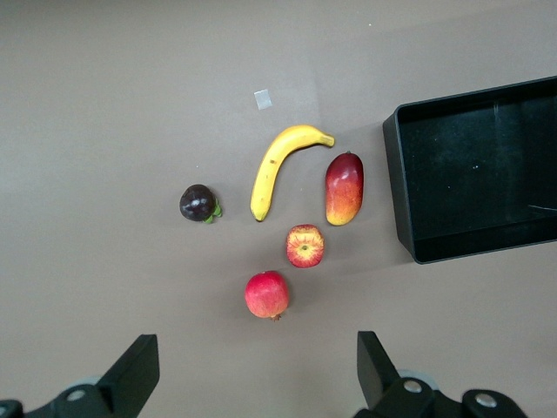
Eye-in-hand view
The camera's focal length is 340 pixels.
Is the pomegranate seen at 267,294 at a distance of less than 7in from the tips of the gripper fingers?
no
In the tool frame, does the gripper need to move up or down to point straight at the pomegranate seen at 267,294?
down
